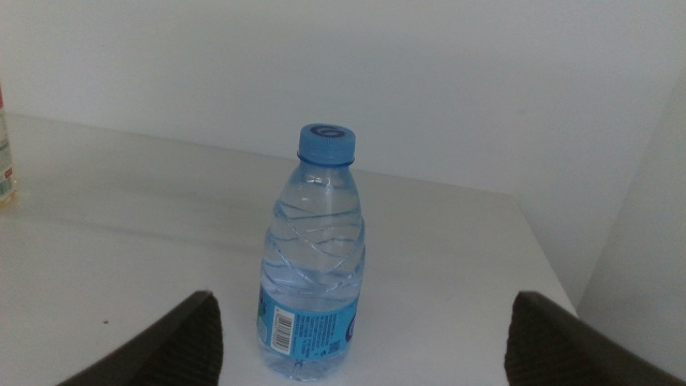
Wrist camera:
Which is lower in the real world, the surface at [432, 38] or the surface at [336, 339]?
the surface at [336, 339]

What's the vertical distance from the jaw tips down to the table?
~0.172 meters

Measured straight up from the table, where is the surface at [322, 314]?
~0.063 meters

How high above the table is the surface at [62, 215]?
~0.000 meters

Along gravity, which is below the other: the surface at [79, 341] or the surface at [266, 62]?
the surface at [79, 341]

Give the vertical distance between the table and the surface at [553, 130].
~0.096 meters

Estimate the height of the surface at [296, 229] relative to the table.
~0.110 meters

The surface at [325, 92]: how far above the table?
~0.096 meters

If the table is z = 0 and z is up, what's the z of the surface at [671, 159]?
~0.097 meters

